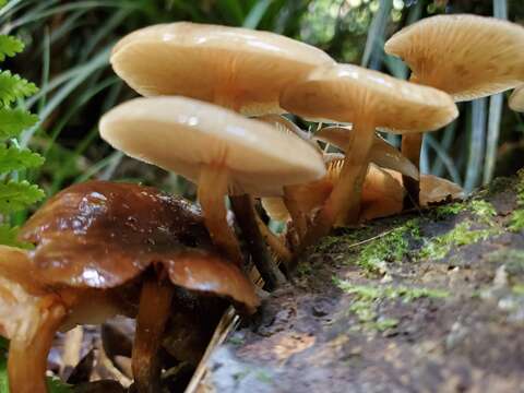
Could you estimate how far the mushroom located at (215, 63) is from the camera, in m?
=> 0.238
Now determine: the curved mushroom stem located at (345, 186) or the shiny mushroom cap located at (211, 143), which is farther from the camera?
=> curved mushroom stem
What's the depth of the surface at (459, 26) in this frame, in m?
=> 0.245
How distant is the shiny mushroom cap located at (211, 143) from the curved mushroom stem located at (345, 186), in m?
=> 0.054
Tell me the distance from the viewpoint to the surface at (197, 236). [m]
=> 0.248
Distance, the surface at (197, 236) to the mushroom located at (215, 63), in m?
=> 0.047
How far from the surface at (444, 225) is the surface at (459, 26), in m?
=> 0.054
